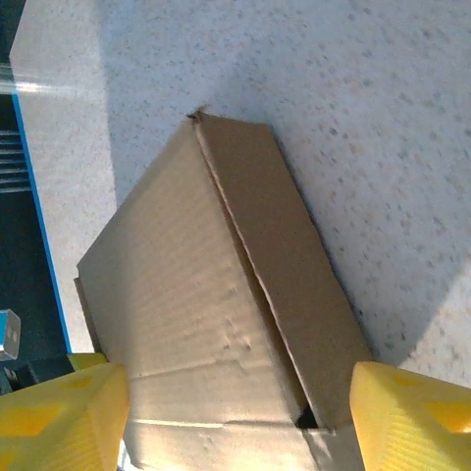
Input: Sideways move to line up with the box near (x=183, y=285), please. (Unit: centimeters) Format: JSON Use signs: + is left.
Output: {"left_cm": 3.0}
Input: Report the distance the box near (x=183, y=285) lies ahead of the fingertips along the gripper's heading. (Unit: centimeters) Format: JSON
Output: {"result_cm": 11.7}
